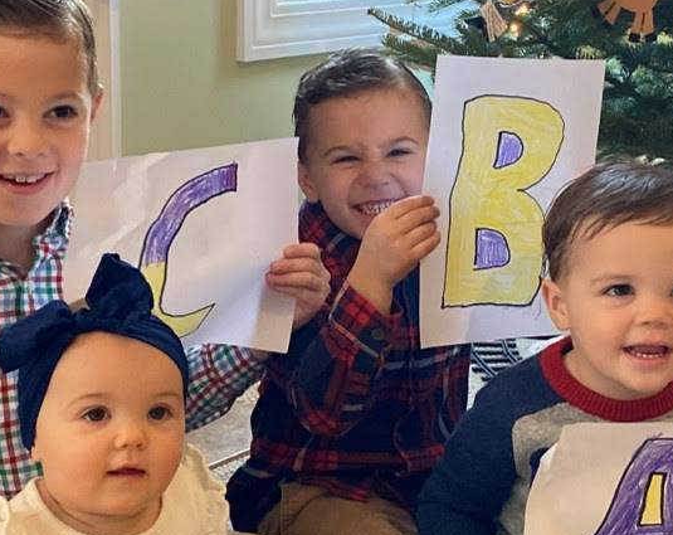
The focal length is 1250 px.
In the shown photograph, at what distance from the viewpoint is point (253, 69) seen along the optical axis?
266cm

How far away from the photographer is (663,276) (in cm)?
105

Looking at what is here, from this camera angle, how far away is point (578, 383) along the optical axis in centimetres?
110

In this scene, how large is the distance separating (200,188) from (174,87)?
137cm

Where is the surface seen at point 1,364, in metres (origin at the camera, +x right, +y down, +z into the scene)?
(-0.25, 0.07, 0.93)

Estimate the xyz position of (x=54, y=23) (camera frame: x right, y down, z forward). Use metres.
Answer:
(-0.25, -0.22, 1.11)

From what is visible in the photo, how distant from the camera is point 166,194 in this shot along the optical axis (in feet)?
3.73

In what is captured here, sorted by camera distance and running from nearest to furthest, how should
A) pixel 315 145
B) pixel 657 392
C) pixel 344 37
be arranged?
1. pixel 657 392
2. pixel 315 145
3. pixel 344 37

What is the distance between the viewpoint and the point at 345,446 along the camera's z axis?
1.31m

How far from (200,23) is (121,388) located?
1716 mm

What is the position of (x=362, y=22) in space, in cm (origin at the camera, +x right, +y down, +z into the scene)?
(6, -57, 295)

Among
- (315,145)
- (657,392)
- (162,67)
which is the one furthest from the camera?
(162,67)

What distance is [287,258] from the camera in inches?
46.4

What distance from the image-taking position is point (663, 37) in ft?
6.64

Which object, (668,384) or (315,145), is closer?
(668,384)

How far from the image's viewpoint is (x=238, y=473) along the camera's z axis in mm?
1346

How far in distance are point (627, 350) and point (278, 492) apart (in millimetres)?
437

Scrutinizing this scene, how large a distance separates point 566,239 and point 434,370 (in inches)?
10.5

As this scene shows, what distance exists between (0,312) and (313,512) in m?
0.38

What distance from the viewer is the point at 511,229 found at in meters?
1.21

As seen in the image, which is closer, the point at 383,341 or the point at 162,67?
the point at 383,341

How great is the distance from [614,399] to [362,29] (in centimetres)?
198

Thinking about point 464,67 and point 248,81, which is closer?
point 464,67
